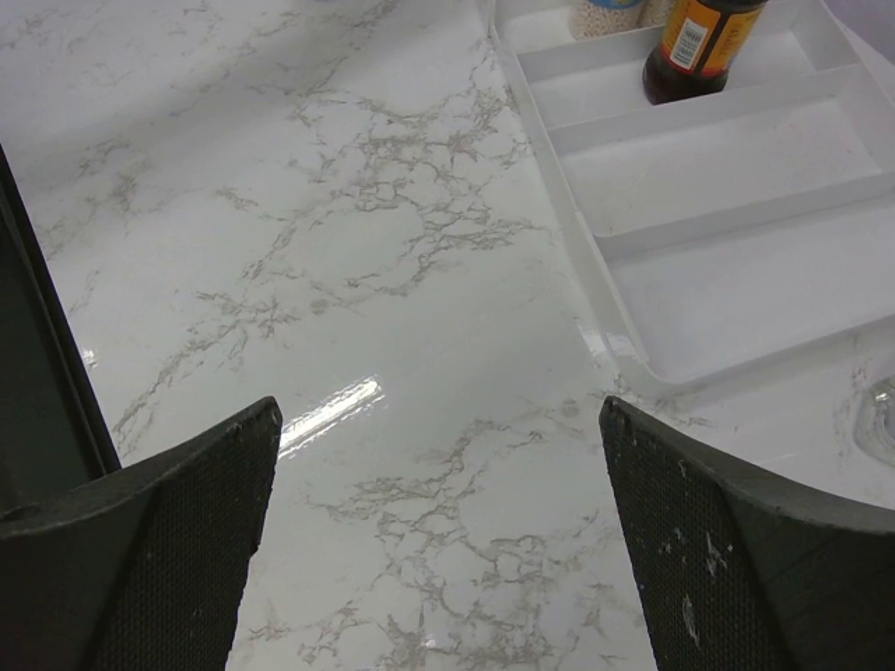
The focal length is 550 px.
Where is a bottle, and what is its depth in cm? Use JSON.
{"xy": [706, 31], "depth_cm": 37.9}
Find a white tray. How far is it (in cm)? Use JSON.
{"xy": [729, 217], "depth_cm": 39.2}
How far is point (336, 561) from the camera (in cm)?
34.2
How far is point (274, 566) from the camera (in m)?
0.34
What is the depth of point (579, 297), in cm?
40.2
